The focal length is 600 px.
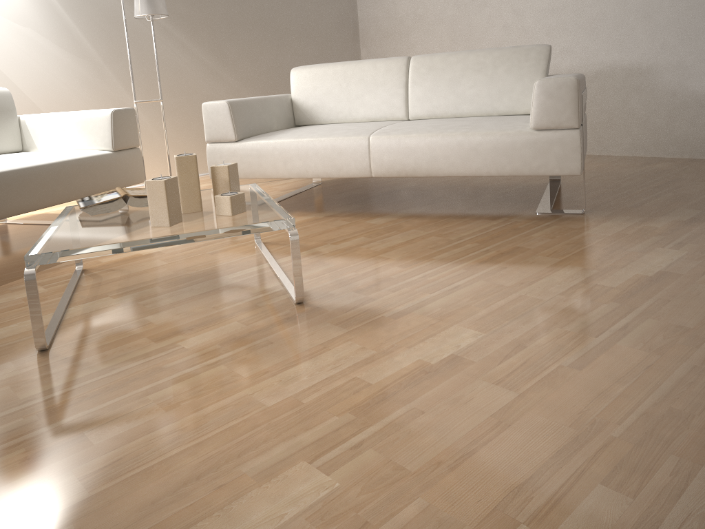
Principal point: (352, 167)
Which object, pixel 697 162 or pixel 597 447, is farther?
pixel 697 162

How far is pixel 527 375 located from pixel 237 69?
13.0ft

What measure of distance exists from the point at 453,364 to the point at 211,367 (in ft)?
1.80

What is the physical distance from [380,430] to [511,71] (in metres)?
2.29

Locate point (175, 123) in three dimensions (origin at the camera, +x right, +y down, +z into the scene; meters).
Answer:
(-1.31, -0.33, 4.46)

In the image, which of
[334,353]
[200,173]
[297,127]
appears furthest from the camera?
[200,173]

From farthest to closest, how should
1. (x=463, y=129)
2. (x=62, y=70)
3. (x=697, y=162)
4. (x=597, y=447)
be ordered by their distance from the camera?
(x=62, y=70) > (x=697, y=162) > (x=463, y=129) > (x=597, y=447)

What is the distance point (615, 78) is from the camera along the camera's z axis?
3.97 meters

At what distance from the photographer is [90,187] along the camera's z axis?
9.15 feet

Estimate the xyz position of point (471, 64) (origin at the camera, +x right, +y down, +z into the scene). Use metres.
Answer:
(0.62, -0.53, 3.11)

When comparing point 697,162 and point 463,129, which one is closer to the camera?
point 463,129

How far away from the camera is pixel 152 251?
8.09 feet

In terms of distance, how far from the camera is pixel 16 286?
2125mm

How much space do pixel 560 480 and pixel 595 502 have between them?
6cm

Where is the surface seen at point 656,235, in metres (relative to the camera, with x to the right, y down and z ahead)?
(1.08, 0.24, 2.15)

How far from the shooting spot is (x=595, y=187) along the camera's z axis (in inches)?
121

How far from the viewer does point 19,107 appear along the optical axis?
3.75 metres

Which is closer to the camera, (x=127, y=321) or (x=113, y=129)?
(x=127, y=321)

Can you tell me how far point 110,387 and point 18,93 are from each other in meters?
3.02

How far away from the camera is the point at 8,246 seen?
275 centimetres

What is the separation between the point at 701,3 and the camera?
3.54m

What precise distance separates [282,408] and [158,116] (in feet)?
11.6

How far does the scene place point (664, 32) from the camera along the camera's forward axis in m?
3.71
